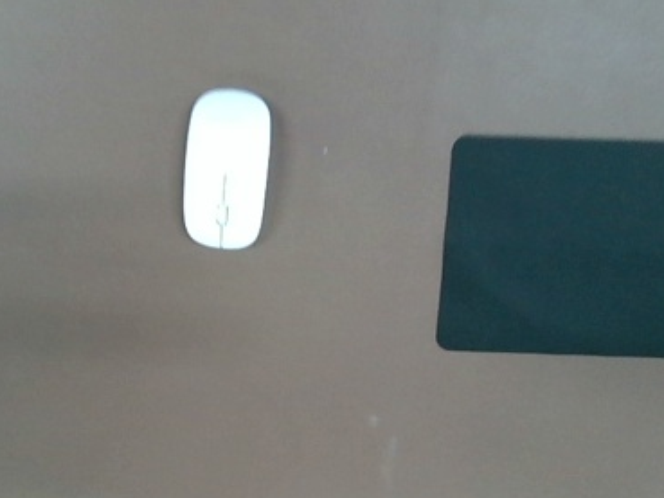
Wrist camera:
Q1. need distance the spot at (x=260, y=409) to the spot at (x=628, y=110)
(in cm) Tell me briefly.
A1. 34.6 cm

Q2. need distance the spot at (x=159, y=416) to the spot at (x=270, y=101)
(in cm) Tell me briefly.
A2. 26.0 cm

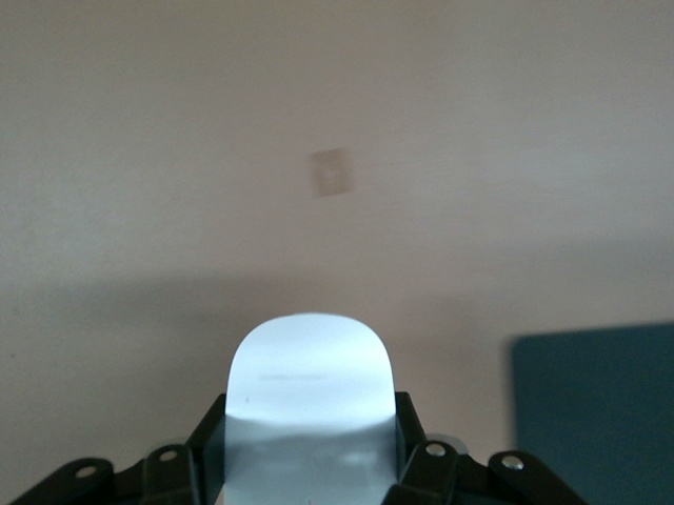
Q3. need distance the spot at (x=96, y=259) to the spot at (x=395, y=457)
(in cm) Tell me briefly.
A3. 23.4 cm

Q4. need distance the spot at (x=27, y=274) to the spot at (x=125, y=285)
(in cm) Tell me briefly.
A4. 6.6 cm

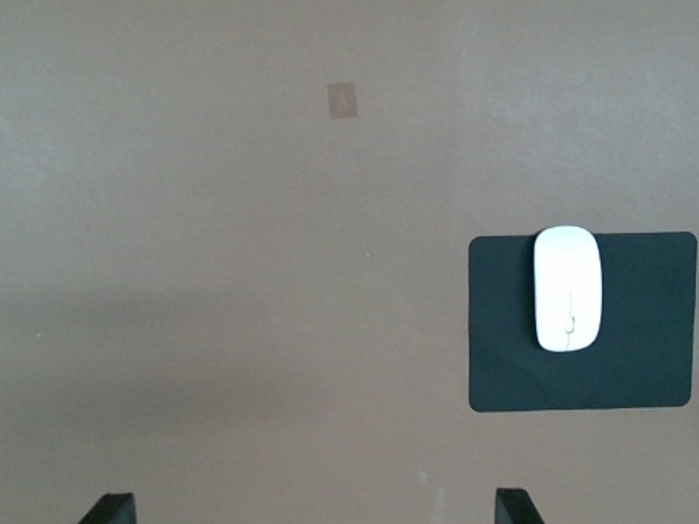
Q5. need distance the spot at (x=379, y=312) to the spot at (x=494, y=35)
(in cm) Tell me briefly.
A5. 26.1 cm

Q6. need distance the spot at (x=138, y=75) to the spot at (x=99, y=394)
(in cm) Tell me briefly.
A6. 28.9 cm

